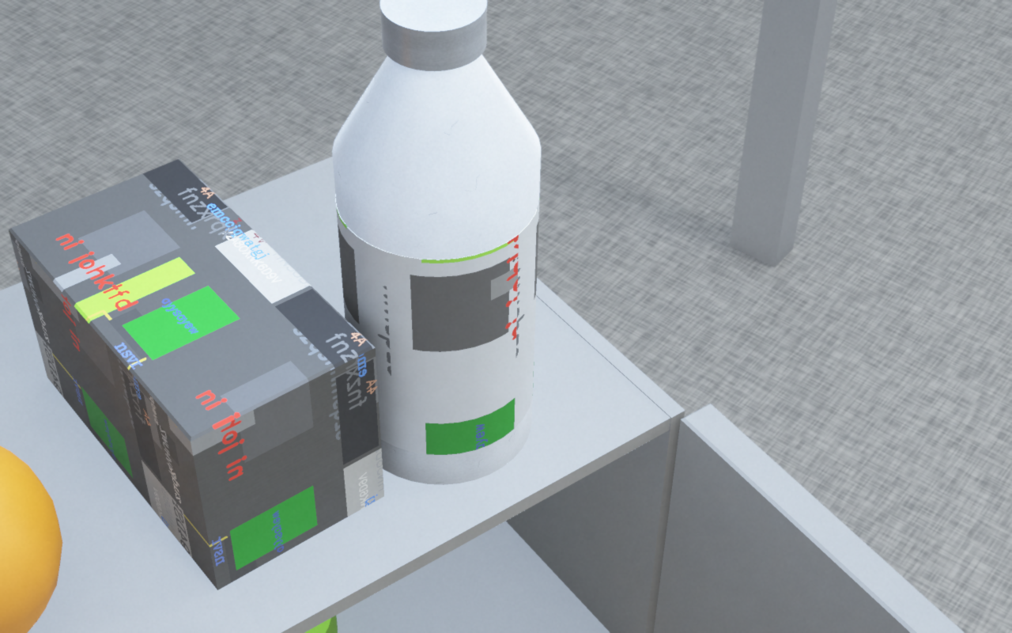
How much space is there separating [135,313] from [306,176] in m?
0.18

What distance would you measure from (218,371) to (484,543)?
26.1cm

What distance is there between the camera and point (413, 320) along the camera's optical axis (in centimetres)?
47.8

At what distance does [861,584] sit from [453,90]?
0.677 feet

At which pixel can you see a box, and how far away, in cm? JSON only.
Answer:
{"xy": [204, 367], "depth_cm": 46.8}

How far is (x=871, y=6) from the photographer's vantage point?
9.879 feet

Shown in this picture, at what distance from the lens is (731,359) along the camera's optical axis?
2284 millimetres

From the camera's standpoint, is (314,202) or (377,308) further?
(314,202)

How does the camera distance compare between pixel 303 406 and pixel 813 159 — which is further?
pixel 813 159

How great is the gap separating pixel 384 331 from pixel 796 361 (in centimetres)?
185.7

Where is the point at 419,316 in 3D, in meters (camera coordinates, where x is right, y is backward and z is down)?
(-0.026, -0.476, 0.000)

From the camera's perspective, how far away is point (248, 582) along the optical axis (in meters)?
0.50

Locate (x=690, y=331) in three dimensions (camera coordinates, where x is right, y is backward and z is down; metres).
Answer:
(0.276, -2.328, 0.022)

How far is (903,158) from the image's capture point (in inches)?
104.39

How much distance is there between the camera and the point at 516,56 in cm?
286.8

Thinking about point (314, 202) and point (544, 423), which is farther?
point (314, 202)

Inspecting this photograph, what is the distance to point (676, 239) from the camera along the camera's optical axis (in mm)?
2486

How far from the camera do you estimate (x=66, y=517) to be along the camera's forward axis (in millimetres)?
516
